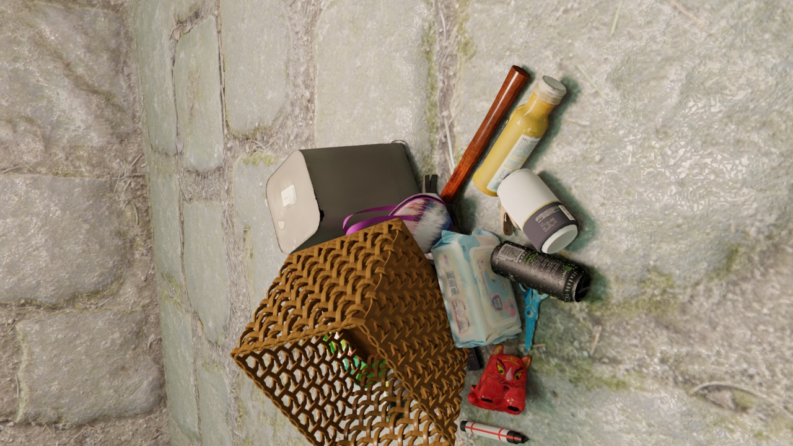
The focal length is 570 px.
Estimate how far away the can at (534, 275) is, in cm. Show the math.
Edge pixels: (492, 253), (589, 289)
Real span across the view ≈ 14.5 cm
Apparent span = √((589 − 492)² + (289 − 253)²) = 103 px
Depth = focal length × real span / apparent span = 570 × 14.5 / 103 = 80.2 cm
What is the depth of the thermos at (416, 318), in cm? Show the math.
Edge pixels: (394, 257), (430, 400)
Real span across the view ≈ 26.4 cm
Apparent span = √((430 − 394)² + (400 − 257)²) = 147 px
Depth = focal length × real span / apparent span = 570 × 26.4 / 147 = 102.4 cm
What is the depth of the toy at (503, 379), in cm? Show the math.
Edge pixels: (502, 344), (480, 407)
Real span across the view ≈ 10.5 cm
Apparent span = √((502 − 480)² + (407 − 344)²) = 67 px
Depth = focal length × real span / apparent span = 570 × 10.5 / 67 = 89.3 cm
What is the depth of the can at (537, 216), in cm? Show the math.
Edge pixels: (505, 178), (567, 246)
Real span across the view ≈ 12.8 cm
Apparent span = √((567 − 505)² + (246 − 178)²) = 92 px
Depth = focal length × real span / apparent span = 570 × 12.8 / 92 = 79.3 cm
